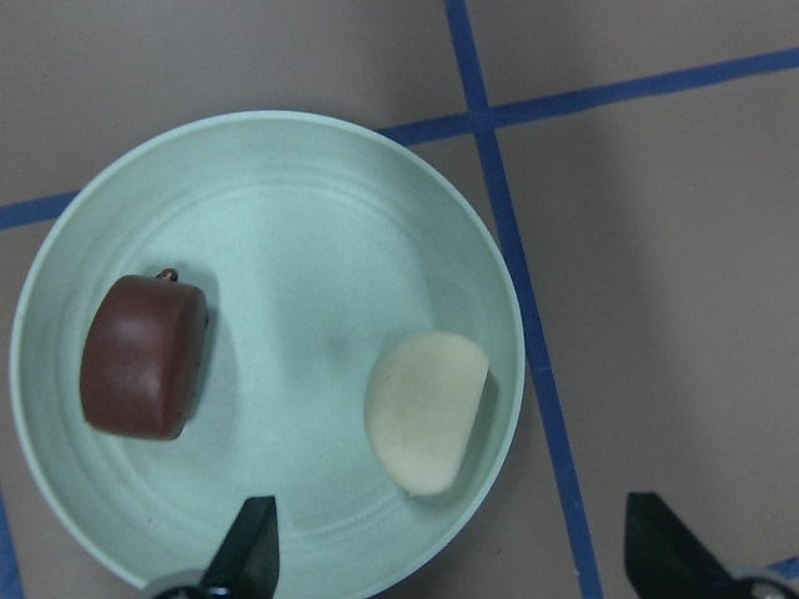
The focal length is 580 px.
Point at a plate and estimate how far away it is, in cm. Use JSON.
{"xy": [312, 237], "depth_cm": 25.2}
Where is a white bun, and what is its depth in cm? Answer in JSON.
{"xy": [427, 409], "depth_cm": 21.8}
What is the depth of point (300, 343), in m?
0.25
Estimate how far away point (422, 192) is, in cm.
24.2
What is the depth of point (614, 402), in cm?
26.7
